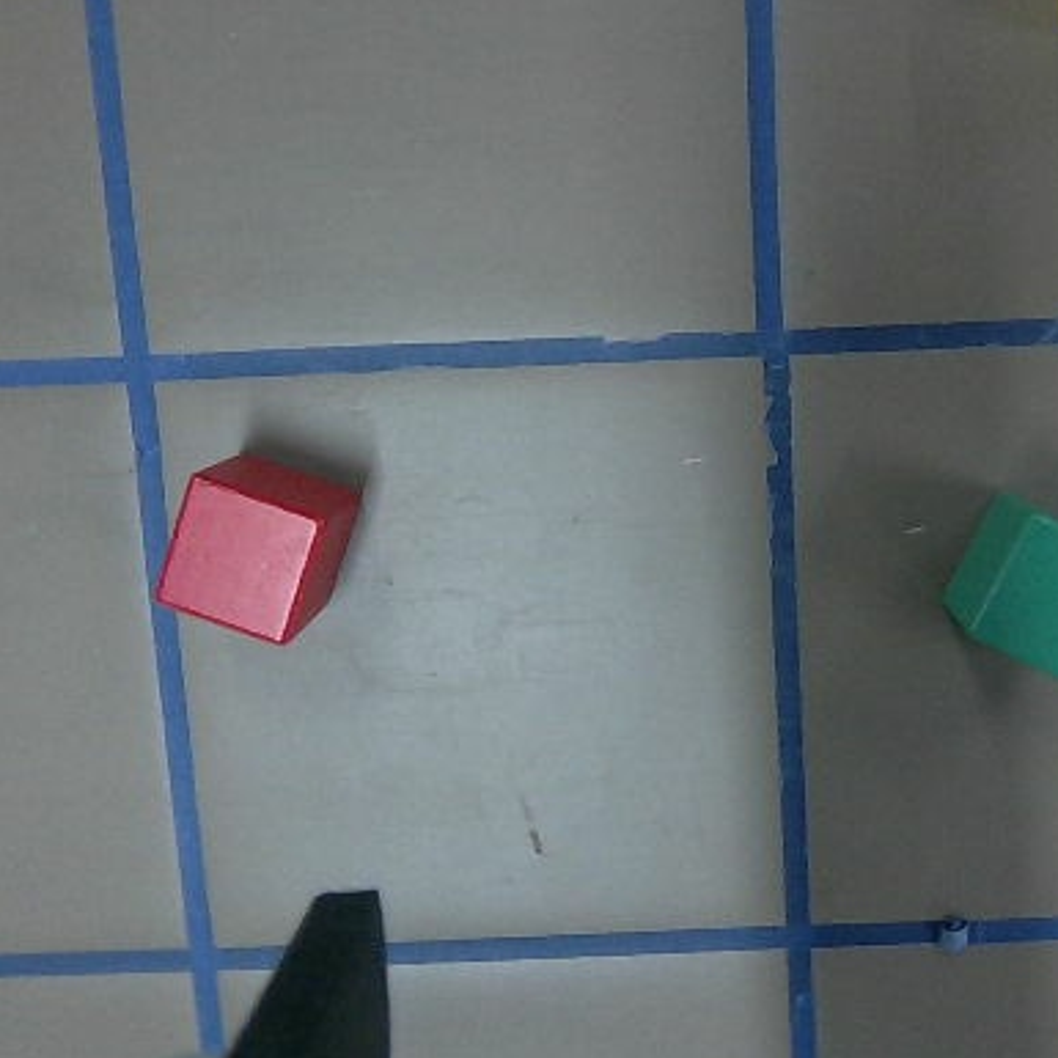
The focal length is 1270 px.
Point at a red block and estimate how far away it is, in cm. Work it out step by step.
Pixel: (262, 531)
Edges: (177, 519), (336, 572)
Apparent span = √((336 − 177)² + (572 − 519)²) = 168 px
True span ≈ 5.9 cm
Distance = focal length × true span ÷ apparent span = 1270 × 5.9 ÷ 168 = 44.6 cm
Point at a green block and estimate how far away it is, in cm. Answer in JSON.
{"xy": [1045, 594], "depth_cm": 43.8}
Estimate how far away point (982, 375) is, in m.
0.478
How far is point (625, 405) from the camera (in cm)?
48.1
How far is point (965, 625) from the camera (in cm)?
44.6
